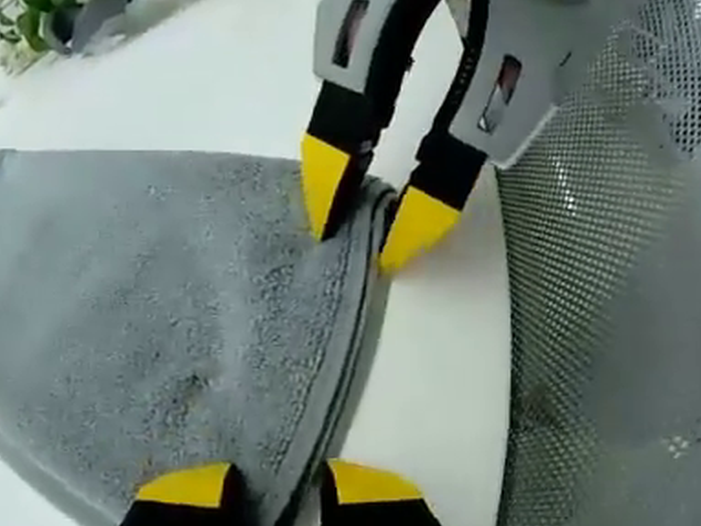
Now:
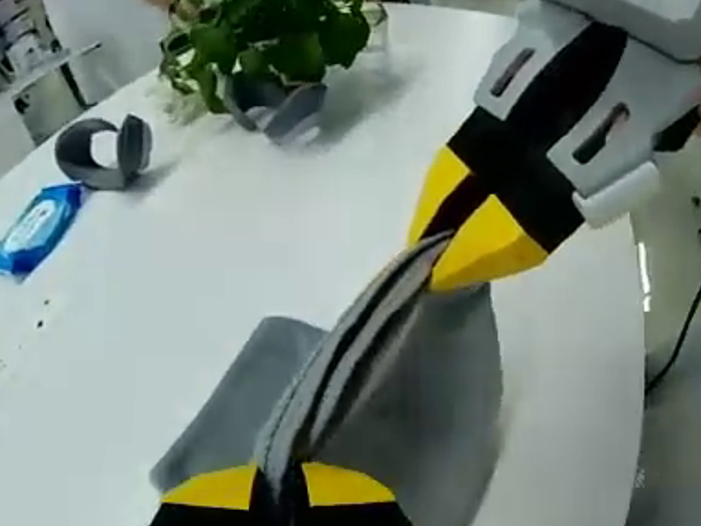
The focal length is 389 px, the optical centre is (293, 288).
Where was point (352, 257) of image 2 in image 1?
[117, 100]
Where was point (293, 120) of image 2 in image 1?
[95, 24]
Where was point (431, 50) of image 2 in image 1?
out of view
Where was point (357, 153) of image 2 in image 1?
[152, 37]
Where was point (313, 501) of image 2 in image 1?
on the gripper
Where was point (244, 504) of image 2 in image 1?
on the gripper
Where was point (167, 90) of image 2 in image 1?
out of view
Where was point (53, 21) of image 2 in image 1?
out of view
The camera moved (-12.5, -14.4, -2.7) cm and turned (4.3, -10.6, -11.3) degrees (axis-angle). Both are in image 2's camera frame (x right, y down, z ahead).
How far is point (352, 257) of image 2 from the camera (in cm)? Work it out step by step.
In image 1: (117, 100)
Lens distortion: too large to triangulate
Depth by eye: about 36.7 cm
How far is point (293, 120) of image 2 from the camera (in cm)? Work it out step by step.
In image 1: (95, 24)
Lens distortion: too large to triangulate
Depth by eye: about 48.9 cm
